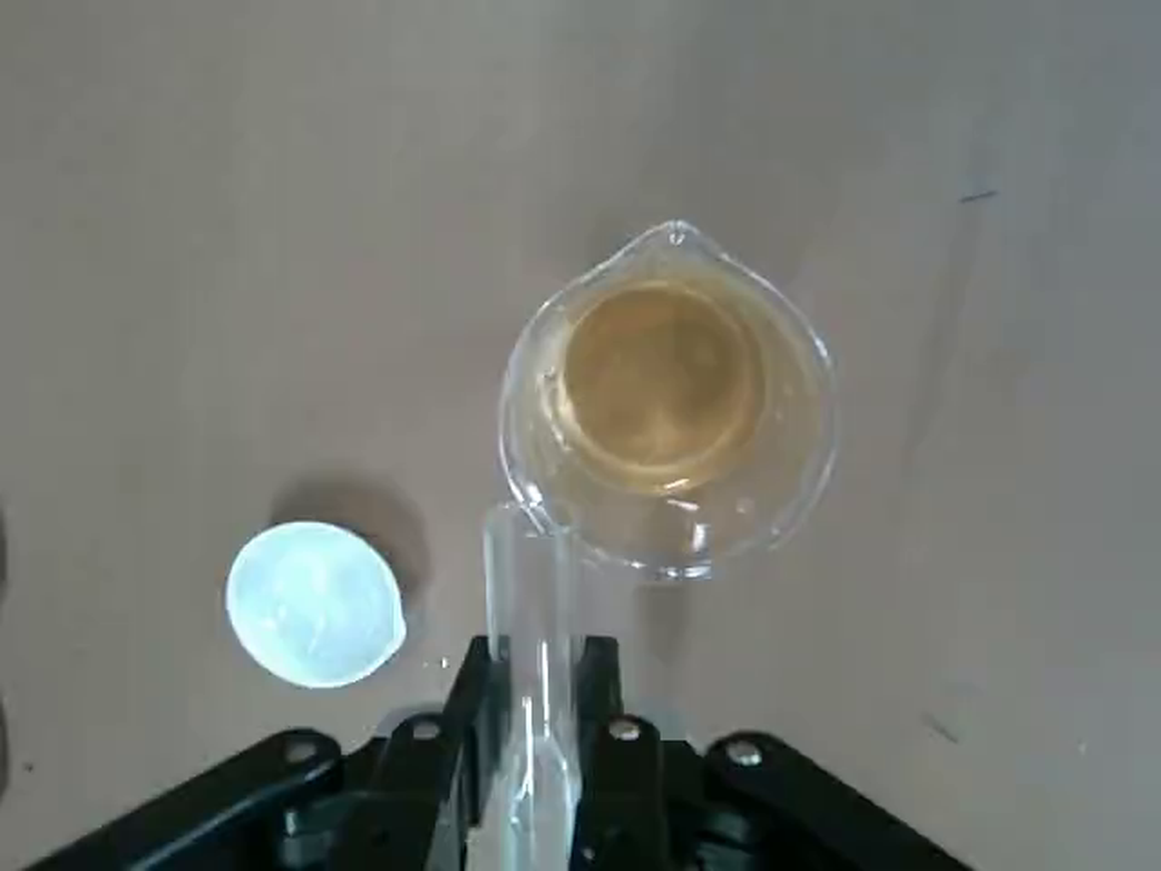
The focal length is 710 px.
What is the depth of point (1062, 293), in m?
0.242
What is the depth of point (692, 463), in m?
0.240
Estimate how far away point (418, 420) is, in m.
0.265
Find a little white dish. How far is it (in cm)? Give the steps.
Location: (312, 605)
Endpoints: (275, 526), (353, 682)
Size in pixels = √((353 − 275)² + (682 − 526)²) = 174 px
Real size ≈ 6.6 cm
Depth = focal length × real size ÷ size in pixels = 710 × 6.6 ÷ 174 = 26.9 cm
